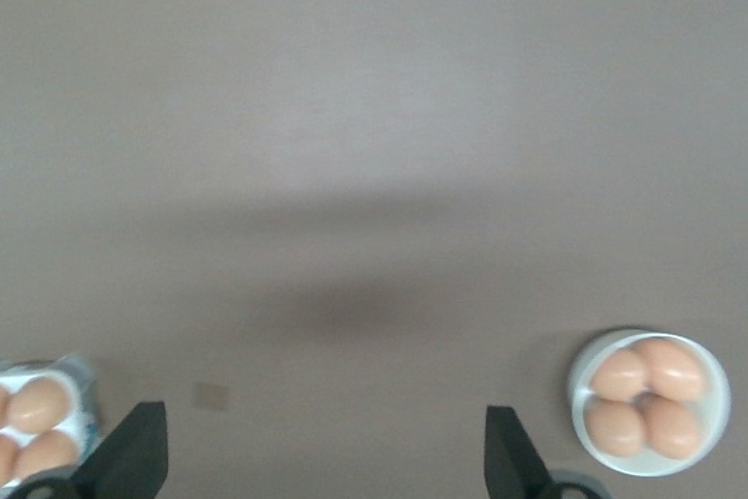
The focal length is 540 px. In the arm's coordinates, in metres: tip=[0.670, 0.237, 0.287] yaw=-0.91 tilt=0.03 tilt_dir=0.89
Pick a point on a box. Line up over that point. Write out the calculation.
Box: pixel (18, 426)
Going straight down, the gripper lands at: (353, 261)
Gap right in the image ≈ -0.266 m
Gap up in the image ≈ -0.124 m
Image right, in the arm's axes = (cos(yaw), sin(yaw)) = (cos(-0.91), sin(-0.91)) = (0.614, -0.790)
Image up, in the arm's axes = (-sin(yaw), cos(yaw)) = (0.790, 0.614)
Move = gap right · image right + gap up · image up = -0.266 · (0.614, -0.790) + (-0.124) · (0.790, 0.614) = (-0.261, 0.134) m
Target = tip + move = (0.670, 0.237) + (-0.261, 0.134) = (0.409, 0.371) m
Distance to move = √((-0.261)² + 0.134²) = 0.293 m
Already lined up (within 0.02 m)? 0.293 ≥ 0.02, so no
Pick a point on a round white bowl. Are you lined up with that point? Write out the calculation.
Round white bowl: pixel (650, 401)
Going straight down, the gripper lands at: (353, 261)
Gap right in the image ≈ 0.246 m
Gap up in the image ≈ -0.117 m
Image right, in the arm's axes = (cos(yaw), sin(yaw)) = (cos(-0.91), sin(-0.91)) = (0.614, -0.790)
Image up, in the arm's axes = (-sin(yaw), cos(yaw)) = (0.790, 0.614)
Move = gap right · image right + gap up · image up = 0.246 · (0.614, -0.790) + (-0.117) · (0.790, 0.614) = (0.059, -0.266) m
Target = tip + move = (0.670, 0.237) + (0.059, -0.266) = (0.729, -0.029) m
Distance to move = √(0.059² + (-0.266)²) = 0.272 m
Lined up (within 0.02 m)? 0.272 ≥ 0.02, so no
